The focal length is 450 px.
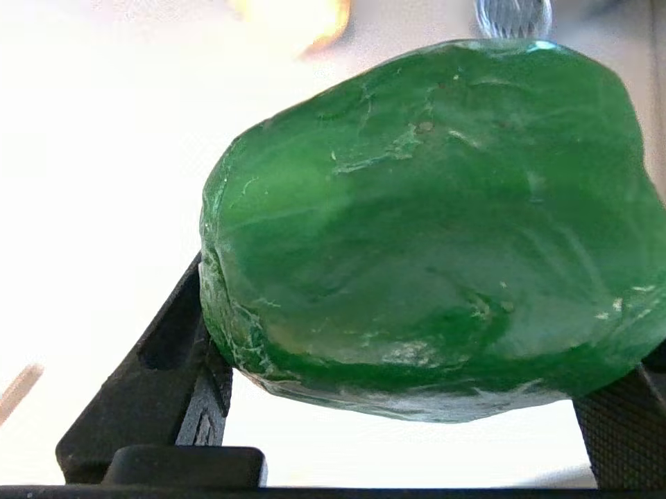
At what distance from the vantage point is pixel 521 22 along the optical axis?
0.297m

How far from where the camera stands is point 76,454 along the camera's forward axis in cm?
6.4

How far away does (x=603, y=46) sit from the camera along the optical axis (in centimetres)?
29.7

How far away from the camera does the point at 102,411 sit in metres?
0.070
